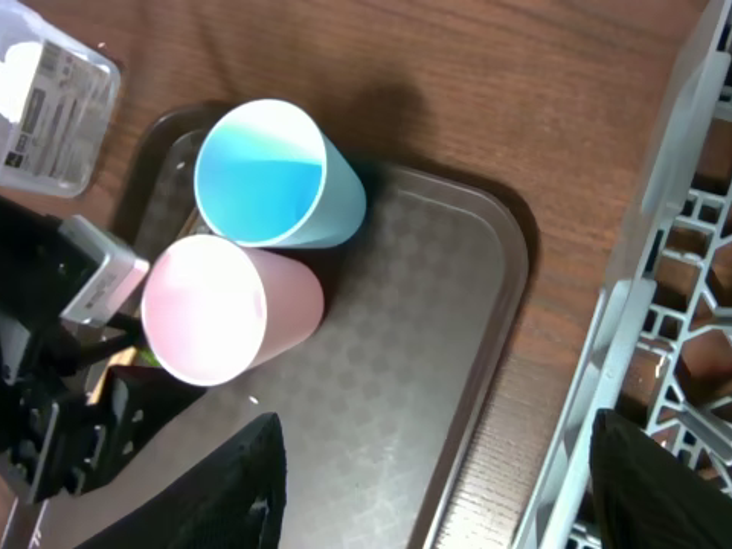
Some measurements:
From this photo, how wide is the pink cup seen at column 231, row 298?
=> approx. 3.5 in
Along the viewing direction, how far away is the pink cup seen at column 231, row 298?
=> approx. 10.4 in
